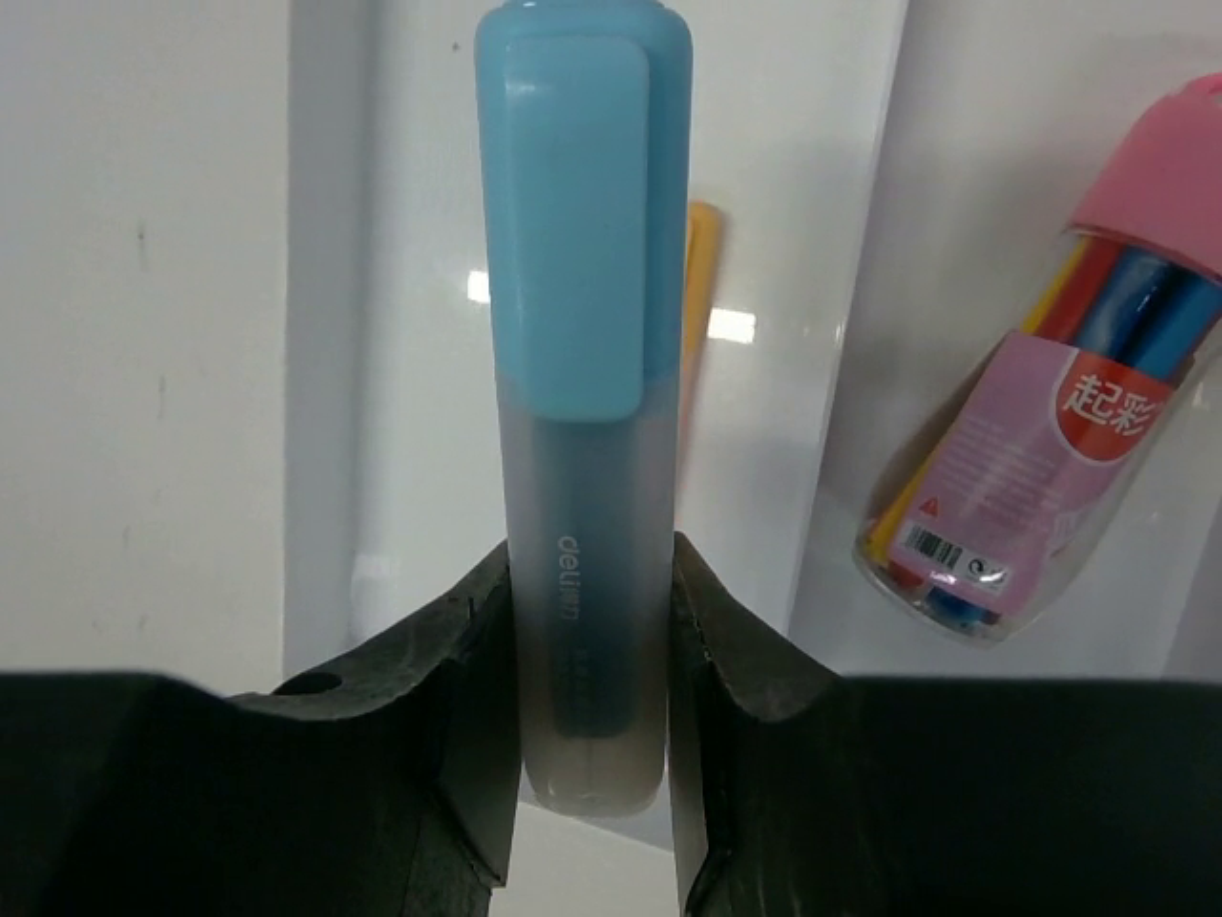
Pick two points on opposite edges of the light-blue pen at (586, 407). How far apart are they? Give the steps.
Actual size ≈ 2.1 cm
Opposite edges: (501, 407), (676, 407)
Size in the image = 676 - 501 = 175 px
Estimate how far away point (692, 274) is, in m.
0.21
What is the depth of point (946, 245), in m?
0.20
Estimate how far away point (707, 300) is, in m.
0.22
